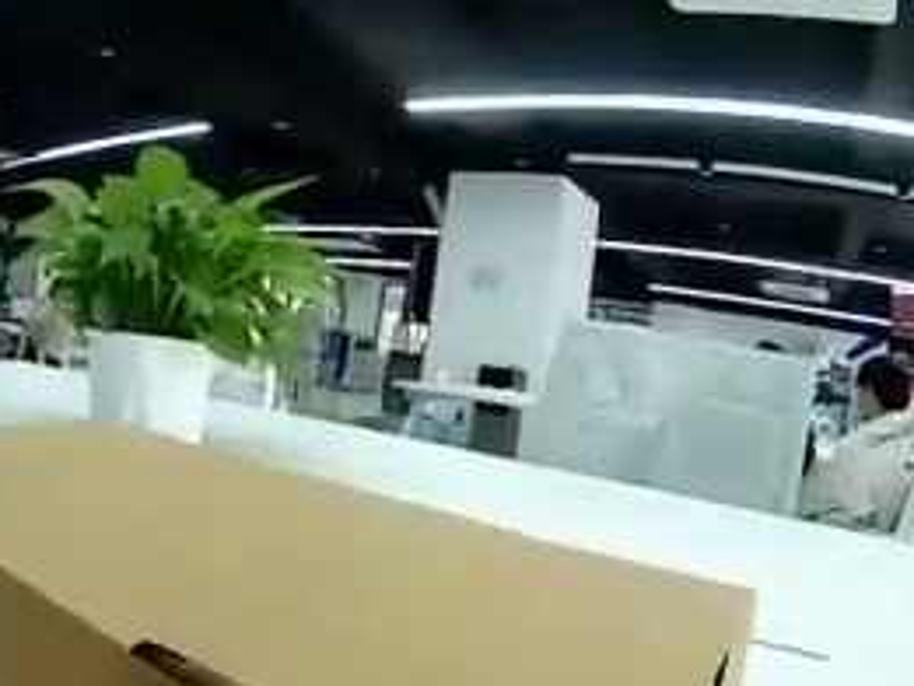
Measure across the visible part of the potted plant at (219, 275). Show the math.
Real span ≈ 28.3 cm
Edge pixels: (72, 323), (309, 247)
Apparent span = √((309 − 72)² + (323 − 247)²) = 249 px
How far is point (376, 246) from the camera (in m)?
5.421
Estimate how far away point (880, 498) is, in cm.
203.0
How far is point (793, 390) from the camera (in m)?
1.000
